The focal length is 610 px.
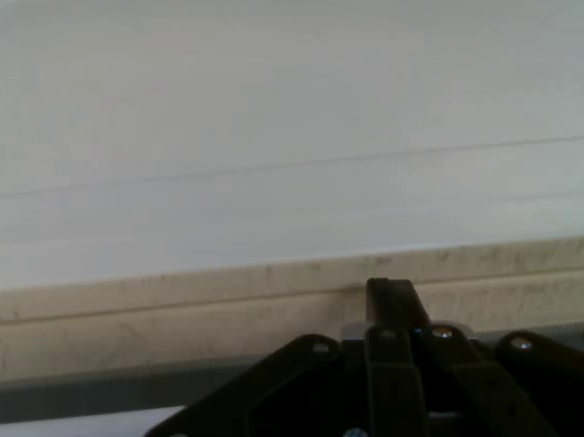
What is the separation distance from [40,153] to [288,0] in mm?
196

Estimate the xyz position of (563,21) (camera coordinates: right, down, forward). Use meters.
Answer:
(0.146, -0.106, 0.334)

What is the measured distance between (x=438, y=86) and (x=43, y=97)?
0.187 m

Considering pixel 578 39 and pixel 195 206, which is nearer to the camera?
pixel 195 206

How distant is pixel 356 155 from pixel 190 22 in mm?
168

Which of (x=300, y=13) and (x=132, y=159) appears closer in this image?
(x=132, y=159)

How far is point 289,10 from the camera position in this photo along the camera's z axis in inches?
14.43

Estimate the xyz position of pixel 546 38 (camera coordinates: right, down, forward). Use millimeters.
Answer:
(130, -92, 318)

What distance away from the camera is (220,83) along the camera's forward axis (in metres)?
0.296

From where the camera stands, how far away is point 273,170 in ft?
0.791

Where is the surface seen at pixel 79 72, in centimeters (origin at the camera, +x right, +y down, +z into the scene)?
(-10.9, -7.5, 31.2)

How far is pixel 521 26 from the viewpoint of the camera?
0.331m

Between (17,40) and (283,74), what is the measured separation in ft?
0.530

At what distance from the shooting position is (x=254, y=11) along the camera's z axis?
36.8cm

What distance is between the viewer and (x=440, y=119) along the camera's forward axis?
0.260 m

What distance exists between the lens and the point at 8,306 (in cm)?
19.8

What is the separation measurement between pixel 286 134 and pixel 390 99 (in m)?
0.054

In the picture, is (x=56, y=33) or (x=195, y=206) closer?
(x=195, y=206)

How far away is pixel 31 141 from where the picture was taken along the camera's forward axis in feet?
0.853

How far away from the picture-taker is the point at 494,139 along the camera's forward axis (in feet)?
0.805

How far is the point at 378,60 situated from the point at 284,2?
0.099 m
